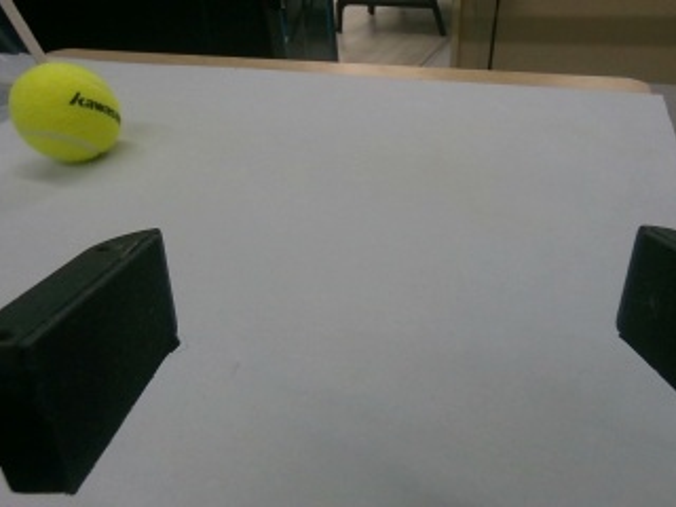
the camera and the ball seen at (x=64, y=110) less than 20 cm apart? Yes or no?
no
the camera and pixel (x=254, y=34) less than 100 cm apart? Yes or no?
no
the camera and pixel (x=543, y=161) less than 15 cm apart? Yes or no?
no
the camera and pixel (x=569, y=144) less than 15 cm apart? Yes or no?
no
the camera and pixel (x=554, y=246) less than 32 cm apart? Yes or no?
yes
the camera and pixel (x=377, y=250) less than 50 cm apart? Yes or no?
yes
